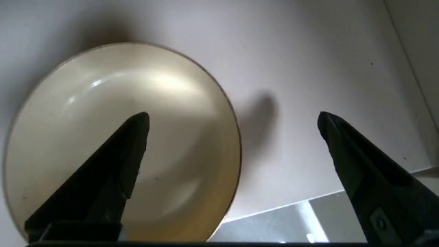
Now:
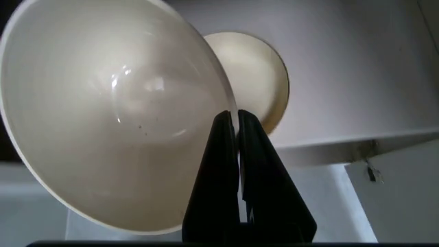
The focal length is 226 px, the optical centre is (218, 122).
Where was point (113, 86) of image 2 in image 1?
out of view
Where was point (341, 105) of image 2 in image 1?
[311, 165]
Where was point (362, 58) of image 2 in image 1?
[329, 91]
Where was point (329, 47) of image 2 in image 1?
[284, 75]
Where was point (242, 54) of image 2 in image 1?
[158, 89]
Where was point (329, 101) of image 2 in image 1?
[294, 159]
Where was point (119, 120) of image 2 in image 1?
out of view
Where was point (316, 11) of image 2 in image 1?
[260, 18]
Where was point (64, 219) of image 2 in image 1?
out of view
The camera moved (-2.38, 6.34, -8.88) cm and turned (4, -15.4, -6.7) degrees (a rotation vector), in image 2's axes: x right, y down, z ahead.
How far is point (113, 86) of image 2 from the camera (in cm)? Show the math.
In image 1: out of view, so can't triangulate
Depth ~ 17.7 cm
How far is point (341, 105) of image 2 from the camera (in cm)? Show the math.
In image 1: (311, 165)
Lens distortion: small
With the camera's turn undone = (311, 165) rotated by (-4, 15.4, 6.7) degrees = (388, 207)
Shift in y = 207 - 105 = 102 px
Pixels from centre = 207 - 122 = 85 px
Depth = (focal length * move down - pixels from centre * move ahead) / shift = (226 * 6.34 - 85 * (-8.88)) / 102 = (1432.84 - (-754.8)) / 102 = 2187.64 / 102 = 21.4 cm
